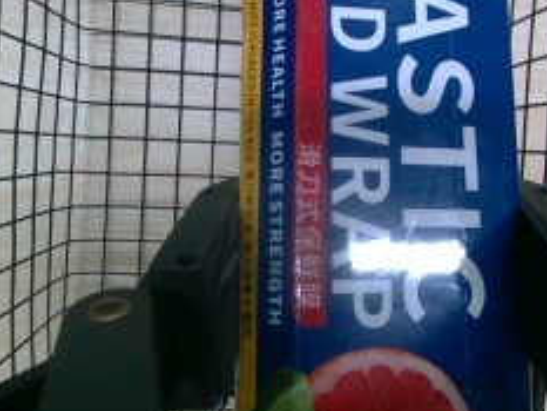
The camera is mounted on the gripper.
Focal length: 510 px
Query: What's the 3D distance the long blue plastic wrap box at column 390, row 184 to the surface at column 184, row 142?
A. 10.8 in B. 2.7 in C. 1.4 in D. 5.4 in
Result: D.
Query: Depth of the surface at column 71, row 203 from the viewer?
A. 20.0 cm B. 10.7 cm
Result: A.
